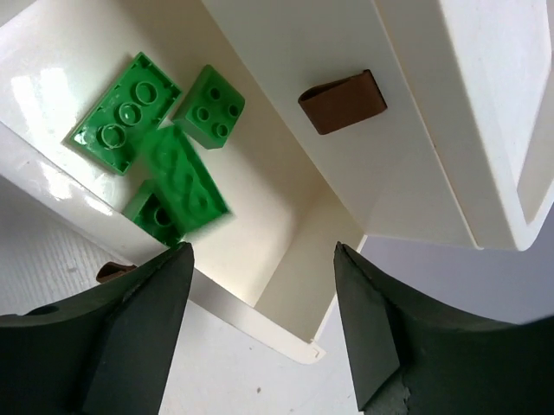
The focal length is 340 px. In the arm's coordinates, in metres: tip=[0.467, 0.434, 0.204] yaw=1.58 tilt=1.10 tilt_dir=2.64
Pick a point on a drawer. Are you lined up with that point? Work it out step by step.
Drawer: at (264, 278)
Going straight down, the gripper lands at: (194, 241)
Error right in the image ≈ 0.087 m
Error up in the image ≈ -0.038 m
Image right, in the arm's axes = (cos(yaw), sin(yaw)) = (cos(1.58), sin(1.58)) = (-0.009, 1.000)
Image up, in the arm's axes = (-sin(yaw), cos(yaw)) = (-1.000, -0.009)
Move = error right · image right + error up · image up = 0.087 · (-0.009, 1.000) + (-0.038) · (-1.000, -0.009) = (0.037, 0.087) m
Goal = tip + move = (0.467, 0.434) + (0.037, 0.087) = (0.504, 0.521) m
Length of the move = √(0.037² + 0.087²) = 0.095 m
Lined up (within 0.02 m)? 0.095 ≥ 0.02, so no
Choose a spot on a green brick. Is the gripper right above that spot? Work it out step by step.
Green brick: at (212, 107)
Going straight down, the gripper lands at: (194, 241)
Error right in the image ≈ 0.019 m
Error up in the image ≈ 0.082 m
Image right, in the arm's axes = (cos(yaw), sin(yaw)) = (cos(1.58), sin(1.58)) = (-0.009, 1.000)
Image up, in the arm's axes = (-sin(yaw), cos(yaw)) = (-1.000, -0.009)
Move = error right · image right + error up · image up = 0.019 · (-0.009, 1.000) + 0.082 · (-1.000, -0.009) = (-0.082, 0.018) m
Goal = tip + move = (0.467, 0.434) + (-0.082, 0.018) = (0.385, 0.452) m
Length of the move = √((-0.082)² + 0.018²) = 0.084 m
Lined up (within 0.02 m)? 0.084 ≥ 0.02, so no
